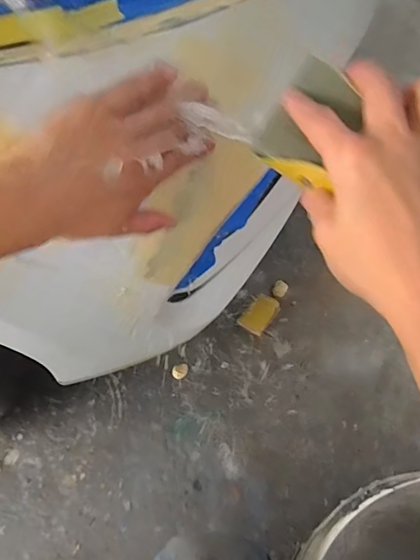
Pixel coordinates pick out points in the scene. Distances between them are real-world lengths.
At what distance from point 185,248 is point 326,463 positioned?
0.484 metres

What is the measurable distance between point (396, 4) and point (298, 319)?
3.783 feet

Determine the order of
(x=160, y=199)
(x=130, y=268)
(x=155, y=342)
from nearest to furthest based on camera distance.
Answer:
(x=160, y=199), (x=130, y=268), (x=155, y=342)

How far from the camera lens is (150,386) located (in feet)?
2.723

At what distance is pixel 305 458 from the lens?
2.373ft

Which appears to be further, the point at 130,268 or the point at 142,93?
the point at 130,268

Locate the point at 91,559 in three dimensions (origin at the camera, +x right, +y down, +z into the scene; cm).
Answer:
(-19.0, 45.0, 68.6)

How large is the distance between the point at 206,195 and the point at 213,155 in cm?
3.7

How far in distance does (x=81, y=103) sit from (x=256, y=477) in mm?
633

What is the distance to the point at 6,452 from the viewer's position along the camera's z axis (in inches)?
31.12

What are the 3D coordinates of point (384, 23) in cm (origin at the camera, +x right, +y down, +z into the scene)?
(55.5, -80.4, 143.7)

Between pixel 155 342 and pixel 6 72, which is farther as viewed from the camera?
pixel 155 342

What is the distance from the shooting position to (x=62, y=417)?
0.813 m

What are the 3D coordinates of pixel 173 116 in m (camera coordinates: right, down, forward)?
(-0.027, -0.123, 0.352)

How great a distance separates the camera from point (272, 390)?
2.601 ft

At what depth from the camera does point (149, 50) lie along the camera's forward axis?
33.9cm

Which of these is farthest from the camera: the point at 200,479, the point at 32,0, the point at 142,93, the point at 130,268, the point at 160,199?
the point at 200,479

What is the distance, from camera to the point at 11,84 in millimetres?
304

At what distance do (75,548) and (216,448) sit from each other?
274 millimetres

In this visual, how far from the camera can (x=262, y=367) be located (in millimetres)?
815

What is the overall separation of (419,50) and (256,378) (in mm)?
1140

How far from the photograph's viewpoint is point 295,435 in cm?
74.4

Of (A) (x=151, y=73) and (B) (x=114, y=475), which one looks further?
(B) (x=114, y=475)
